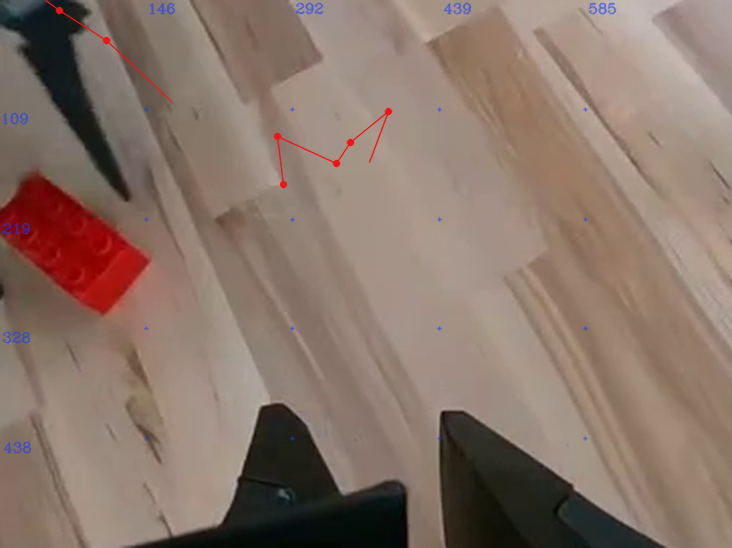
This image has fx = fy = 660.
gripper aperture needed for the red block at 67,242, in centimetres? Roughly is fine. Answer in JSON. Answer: {"value_cm": 3}
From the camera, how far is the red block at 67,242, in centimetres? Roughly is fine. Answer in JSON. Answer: {"value_cm": 27}
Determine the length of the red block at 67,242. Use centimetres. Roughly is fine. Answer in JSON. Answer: {"value_cm": 6}
